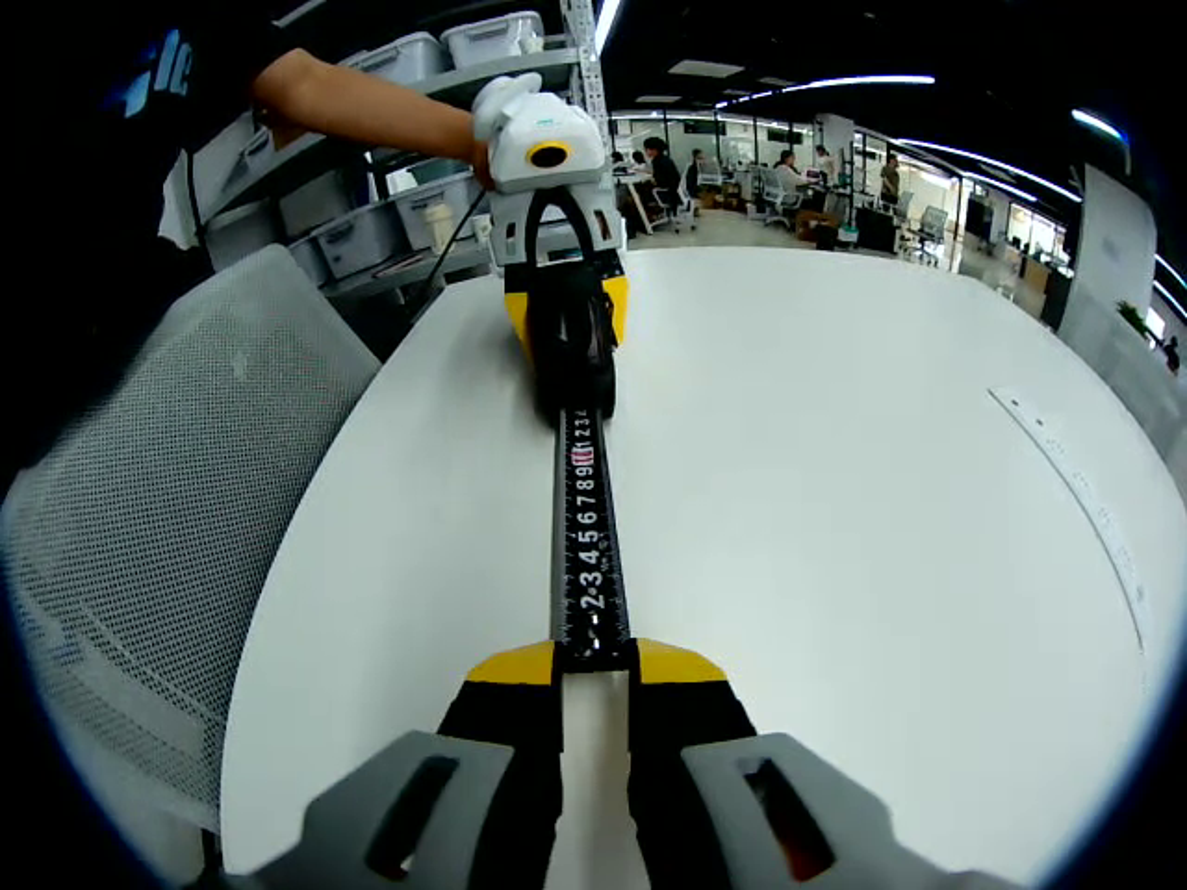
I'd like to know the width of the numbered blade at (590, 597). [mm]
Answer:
~24 mm
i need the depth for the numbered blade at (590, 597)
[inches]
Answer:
~5.4 in
